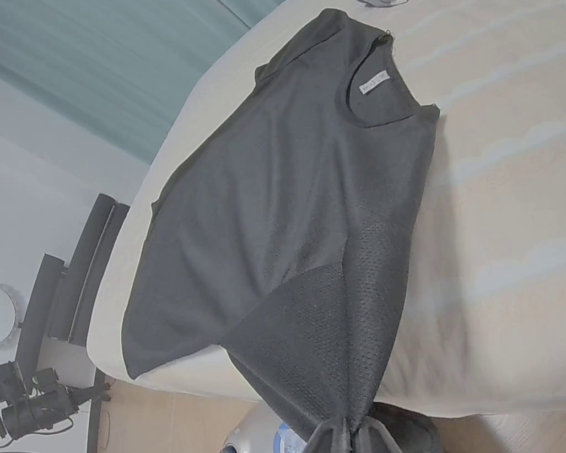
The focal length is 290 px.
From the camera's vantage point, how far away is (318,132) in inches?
11.08

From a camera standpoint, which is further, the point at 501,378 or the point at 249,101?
the point at 249,101

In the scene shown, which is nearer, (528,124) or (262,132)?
(528,124)

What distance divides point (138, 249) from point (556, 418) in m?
0.92

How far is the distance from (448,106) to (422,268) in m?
0.13

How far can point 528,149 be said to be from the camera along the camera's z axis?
0.13 metres

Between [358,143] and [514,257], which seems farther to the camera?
[358,143]

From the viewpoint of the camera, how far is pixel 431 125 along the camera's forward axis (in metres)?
0.18

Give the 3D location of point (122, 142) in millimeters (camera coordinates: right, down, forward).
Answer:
(-1468, -783, 2506)

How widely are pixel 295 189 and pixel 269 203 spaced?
0.107 ft

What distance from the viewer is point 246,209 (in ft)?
1.03

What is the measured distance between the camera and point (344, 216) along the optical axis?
0.654ft

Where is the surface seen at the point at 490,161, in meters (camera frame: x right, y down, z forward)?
(0.124, -0.045, 0.146)

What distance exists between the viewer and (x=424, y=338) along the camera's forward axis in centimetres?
13.2

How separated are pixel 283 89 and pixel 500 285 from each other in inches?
15.68

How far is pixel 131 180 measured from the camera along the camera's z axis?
2.58 metres

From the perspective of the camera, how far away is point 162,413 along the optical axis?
1.18m

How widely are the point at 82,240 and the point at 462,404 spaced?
2.62 meters

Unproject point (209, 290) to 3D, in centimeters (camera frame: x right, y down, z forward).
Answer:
(-8.0, 6.5, 30.1)

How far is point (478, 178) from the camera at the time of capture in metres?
0.15

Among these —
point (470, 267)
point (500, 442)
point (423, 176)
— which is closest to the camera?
point (470, 267)

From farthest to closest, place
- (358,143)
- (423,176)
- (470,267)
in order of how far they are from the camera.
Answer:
(358,143) > (423,176) > (470,267)

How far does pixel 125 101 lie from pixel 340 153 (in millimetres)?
2440
